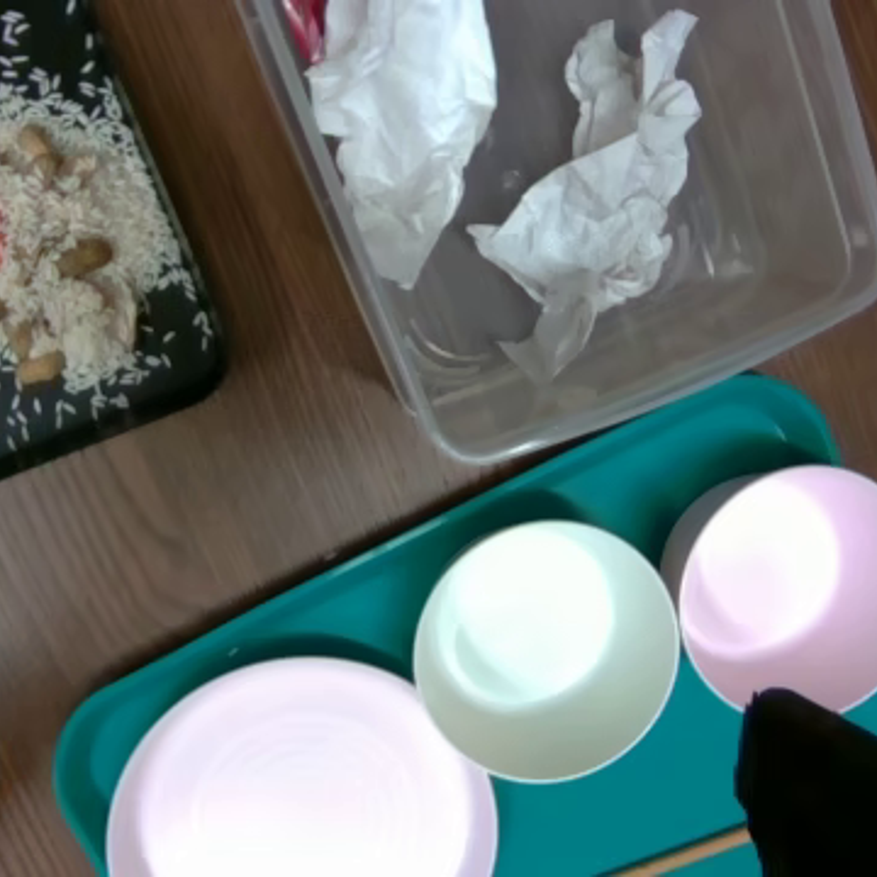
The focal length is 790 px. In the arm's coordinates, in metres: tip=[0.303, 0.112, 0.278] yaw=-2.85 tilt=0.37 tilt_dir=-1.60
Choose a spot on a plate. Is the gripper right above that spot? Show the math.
Plate: pixel (295, 775)
Spot straight below the gripper: (291, 447)
Gap right in the image ≈ 0.001 m
Gap up in the image ≈ -0.163 m
Image right, in the arm's axes = (cos(yaw), sin(yaw)) = (cos(-2.85), sin(-2.85)) = (-0.958, -0.287)
Image up, in the arm's axes = (-sin(yaw), cos(yaw)) = (0.287, -0.958)
Move = gap right · image right + gap up · image up = 0.001 · (-0.958, -0.287) + (-0.163) · (0.287, -0.958) = (-0.048, 0.156) m
New position = tip + move = (0.303, 0.112) + (-0.048, 0.156) = (0.255, 0.268) m
Distance to move = √((-0.048)² + 0.156²) = 0.163 m
Lined up (within 0.02 m)? 0.163 ≥ 0.02, so no
